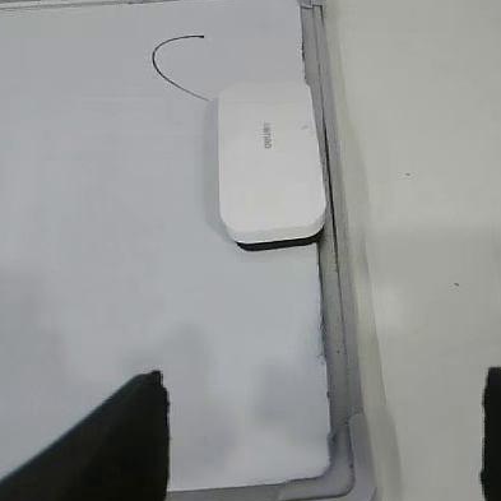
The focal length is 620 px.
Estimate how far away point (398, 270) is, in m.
0.377
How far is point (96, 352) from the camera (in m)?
0.340
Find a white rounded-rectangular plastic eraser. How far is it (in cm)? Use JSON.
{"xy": [270, 161], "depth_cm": 39.5}
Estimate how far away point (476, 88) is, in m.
0.472
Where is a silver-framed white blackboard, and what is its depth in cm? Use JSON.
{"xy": [341, 380], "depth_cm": 32.5}
